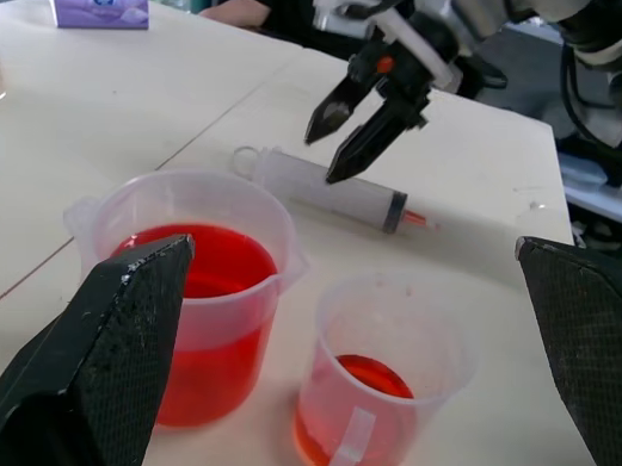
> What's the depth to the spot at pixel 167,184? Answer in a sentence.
Looking through the camera, the spot at pixel 167,184 is about 24.6cm away.
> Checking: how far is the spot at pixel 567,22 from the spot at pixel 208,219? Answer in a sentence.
In the real scene, the spot at pixel 567,22 and the spot at pixel 208,219 are separated by 26.9cm, point to point.
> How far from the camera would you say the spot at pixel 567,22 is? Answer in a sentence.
Measured from the camera, the spot at pixel 567,22 is 30.7cm away.
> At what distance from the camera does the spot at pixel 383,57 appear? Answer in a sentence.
From the lens, the spot at pixel 383,57 is about 31.7cm away.
